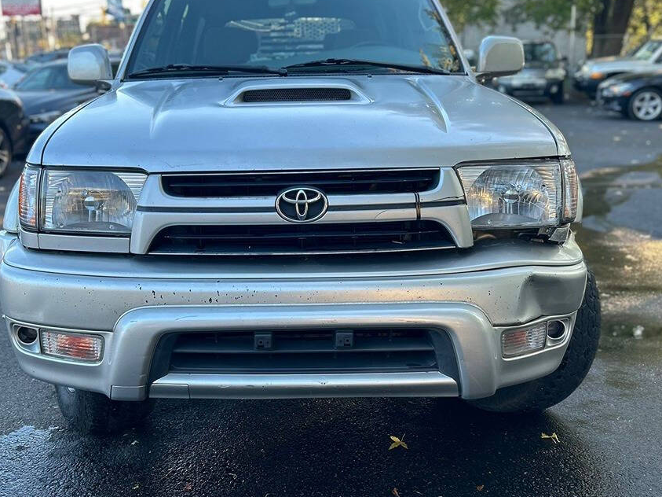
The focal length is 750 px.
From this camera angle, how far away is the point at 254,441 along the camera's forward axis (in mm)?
2996

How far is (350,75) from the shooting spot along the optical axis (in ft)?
10.6

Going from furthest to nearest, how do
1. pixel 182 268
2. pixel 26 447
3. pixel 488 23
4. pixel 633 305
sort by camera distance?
pixel 488 23, pixel 633 305, pixel 26 447, pixel 182 268

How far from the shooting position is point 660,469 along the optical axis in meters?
2.78

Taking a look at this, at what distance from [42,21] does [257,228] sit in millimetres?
68056

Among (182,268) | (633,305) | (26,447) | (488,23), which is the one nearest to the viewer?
(182,268)

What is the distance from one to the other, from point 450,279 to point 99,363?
109cm

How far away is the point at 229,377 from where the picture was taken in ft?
7.33

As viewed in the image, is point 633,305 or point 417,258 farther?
point 633,305

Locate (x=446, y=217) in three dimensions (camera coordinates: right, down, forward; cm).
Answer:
(35, -9, 232)

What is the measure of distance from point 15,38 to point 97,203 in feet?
162

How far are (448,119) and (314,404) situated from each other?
1445mm

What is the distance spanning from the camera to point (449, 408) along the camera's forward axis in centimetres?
325

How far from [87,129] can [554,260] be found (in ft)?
5.16

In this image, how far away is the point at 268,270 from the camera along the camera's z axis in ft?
7.34

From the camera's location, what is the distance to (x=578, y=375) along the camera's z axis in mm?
2918

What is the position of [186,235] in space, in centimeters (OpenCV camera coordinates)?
(-45, -4, 231)

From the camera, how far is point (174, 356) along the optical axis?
2.28 m

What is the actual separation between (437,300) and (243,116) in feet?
2.89

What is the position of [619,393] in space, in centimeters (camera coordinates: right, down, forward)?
(129, 65, 342)

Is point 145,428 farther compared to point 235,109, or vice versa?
point 145,428

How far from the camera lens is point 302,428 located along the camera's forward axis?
10.1 feet
